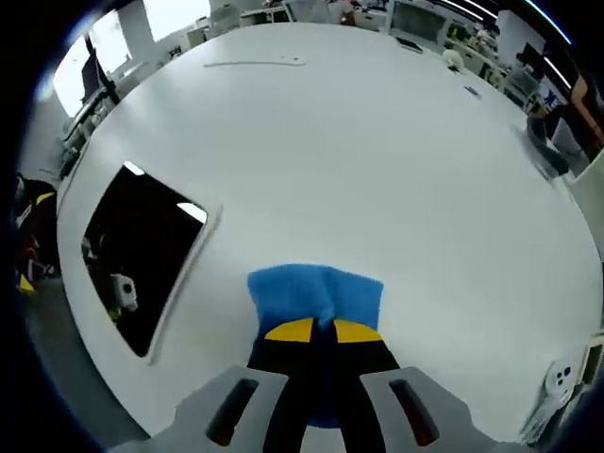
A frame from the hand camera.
(1) Compare the depth of point (402, 284) and point (366, 70); which is closer to the camera?
Solution: point (402, 284)
(2) What's farther from the viewpoint: point (283, 142) or point (336, 260)?
Solution: point (283, 142)
(3) Between point (186, 353) and point (258, 76), which is nearer the lens?
Solution: point (186, 353)
(4) If you measured straight from point (186, 353) to point (436, 182) with a ruler, what would you get, in inches?
Solution: 10.9
(5) Based on this photo, what's the distance between point (258, 76) and point (366, 70), in inches?
Solution: 7.7
(6) Roughly how far is point (283, 142) from point (336, 260) in the actual scene, in inches?
Solution: 5.1
(7) How far off is point (436, 182) from whoever took this picture, in inches?
Solution: 6.8
